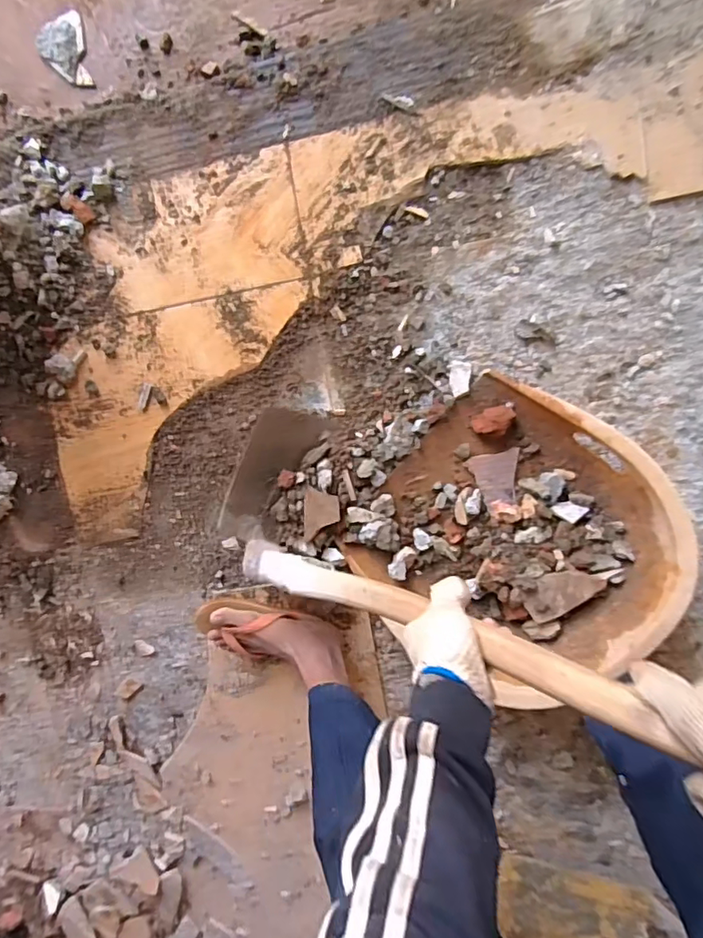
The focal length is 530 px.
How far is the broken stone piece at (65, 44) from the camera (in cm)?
88.5
